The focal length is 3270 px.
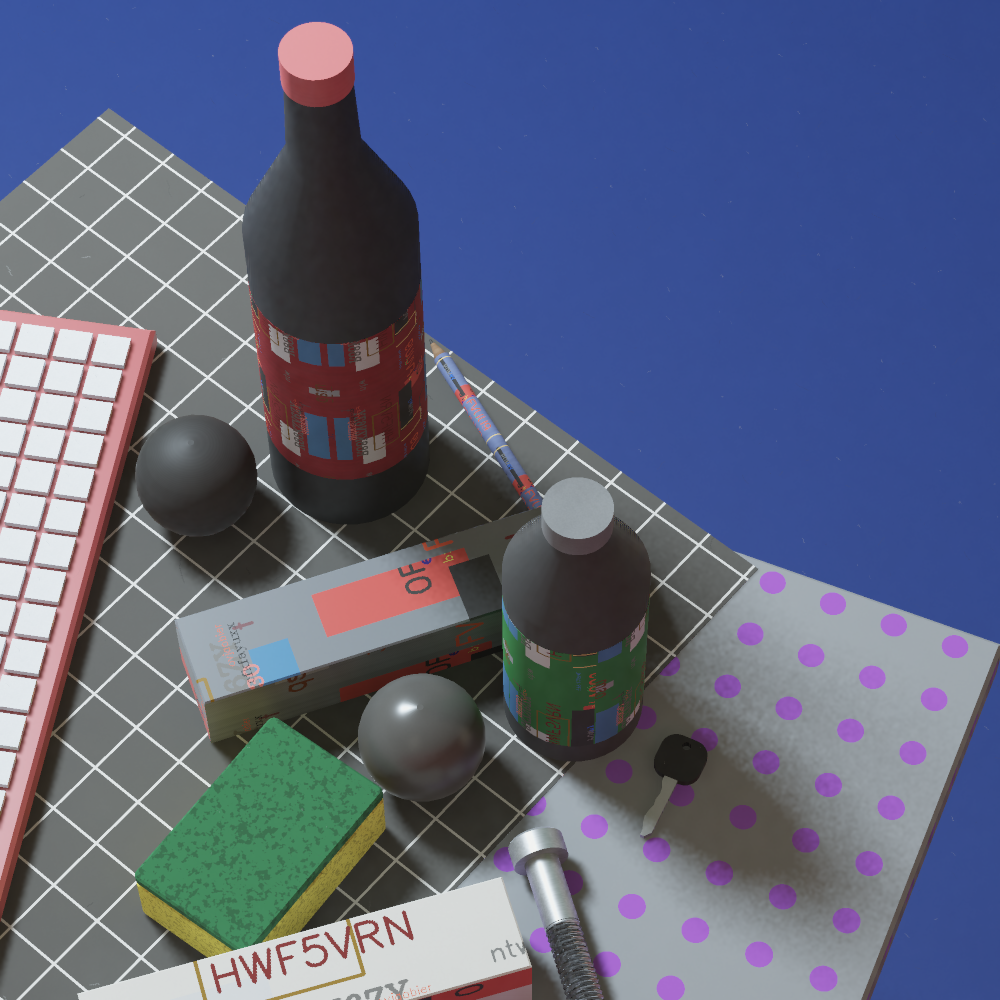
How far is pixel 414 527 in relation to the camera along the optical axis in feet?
5.060

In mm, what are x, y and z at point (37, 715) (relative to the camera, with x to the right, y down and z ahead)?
(-208, 97, 1475)

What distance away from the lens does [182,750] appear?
148.1 cm

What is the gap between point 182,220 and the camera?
5.374ft

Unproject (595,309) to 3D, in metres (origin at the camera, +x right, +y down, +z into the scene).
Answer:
(0.071, -0.142, 2.432)

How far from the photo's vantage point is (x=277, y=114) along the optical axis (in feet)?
8.304

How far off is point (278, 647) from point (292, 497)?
10.3cm

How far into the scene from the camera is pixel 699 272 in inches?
96.42

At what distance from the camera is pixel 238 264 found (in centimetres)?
162.3

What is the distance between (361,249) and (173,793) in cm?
27.0

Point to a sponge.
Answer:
(261,845)

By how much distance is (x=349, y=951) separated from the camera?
1.380m

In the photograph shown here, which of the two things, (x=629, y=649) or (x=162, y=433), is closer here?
(x=629, y=649)

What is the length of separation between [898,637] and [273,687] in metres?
0.290

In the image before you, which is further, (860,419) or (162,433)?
(860,419)

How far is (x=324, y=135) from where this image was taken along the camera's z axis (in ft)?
4.363

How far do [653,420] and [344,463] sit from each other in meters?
0.902

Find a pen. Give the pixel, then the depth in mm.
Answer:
(486, 428), 1561 mm
